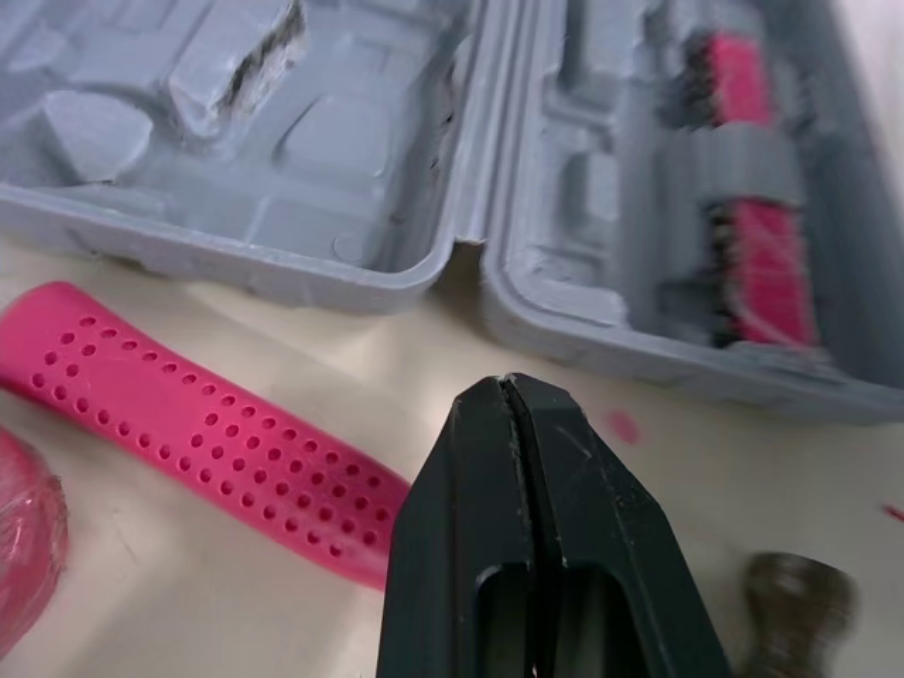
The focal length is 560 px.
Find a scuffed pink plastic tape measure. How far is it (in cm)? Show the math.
Location: (274, 472)
Opposite edges: (176, 479), (231, 383)
Apparent span = √((231 − 176)² + (479 − 383)²) = 111 px
True span ≈ 2.0 cm
Distance from the camera = focal length × true span ÷ apparent span = 560 × 2.0 ÷ 111 = 10.1 cm
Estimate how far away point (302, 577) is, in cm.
10.1
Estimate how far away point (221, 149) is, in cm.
13.9
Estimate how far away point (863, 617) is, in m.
0.12
